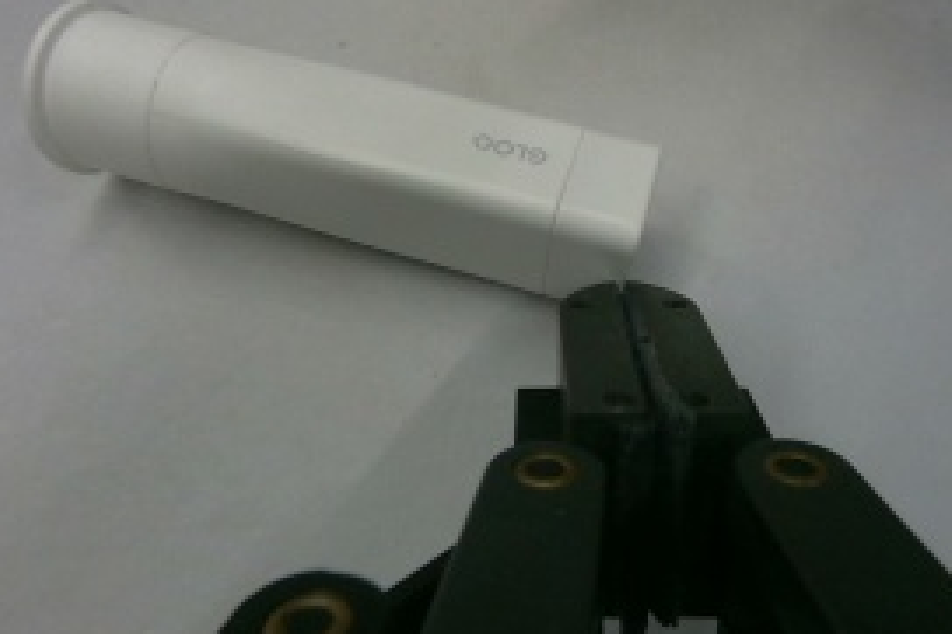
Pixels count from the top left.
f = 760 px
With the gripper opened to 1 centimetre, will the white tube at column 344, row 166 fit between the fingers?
No

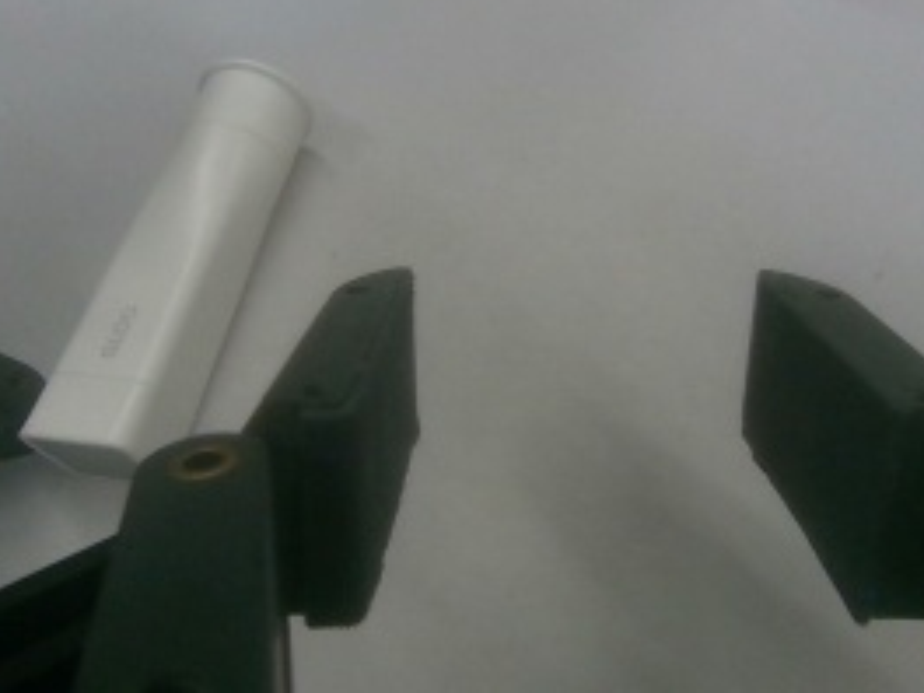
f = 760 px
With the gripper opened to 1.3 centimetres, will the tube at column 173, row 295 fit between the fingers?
No

